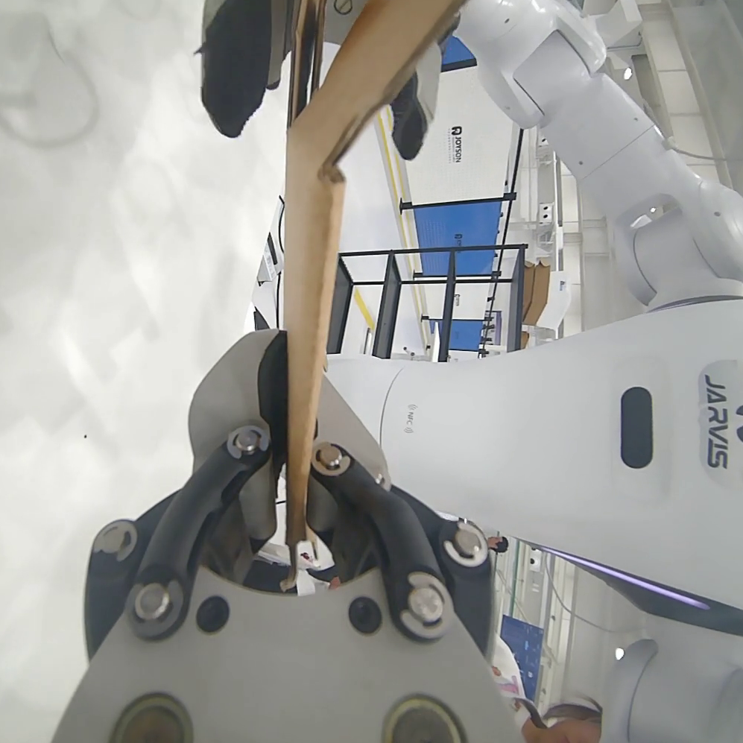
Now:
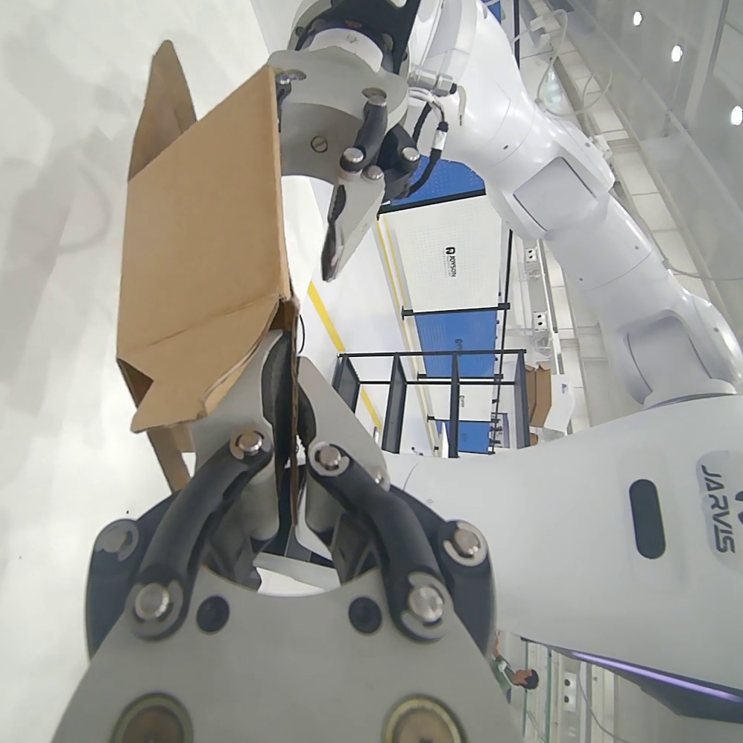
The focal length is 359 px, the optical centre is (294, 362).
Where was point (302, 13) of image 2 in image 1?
out of view
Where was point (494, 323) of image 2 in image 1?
[497, 215]
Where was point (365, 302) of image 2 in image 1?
[360, 195]
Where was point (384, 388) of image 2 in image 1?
[377, 289]
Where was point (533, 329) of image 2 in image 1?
[538, 222]
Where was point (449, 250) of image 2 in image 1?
[455, 129]
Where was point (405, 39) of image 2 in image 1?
out of view
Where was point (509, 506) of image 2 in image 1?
[493, 412]
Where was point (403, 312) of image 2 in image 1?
[401, 205]
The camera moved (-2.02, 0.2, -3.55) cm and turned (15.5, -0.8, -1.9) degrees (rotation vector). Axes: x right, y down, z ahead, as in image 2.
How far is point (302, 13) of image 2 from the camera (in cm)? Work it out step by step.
In image 1: out of view, so can't triangulate
Depth by eye ≈ 19.4 cm
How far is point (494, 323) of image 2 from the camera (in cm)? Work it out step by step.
In image 1: (497, 215)
Lens distortion: small
Without the rotation = (497, 215) rotated by (-15.5, 0.8, 1.9) degrees = (493, 325)
Shift in y = 325 - 323 = 2 px, too small to triangulate
Depth by eye ≈ 362.9 cm
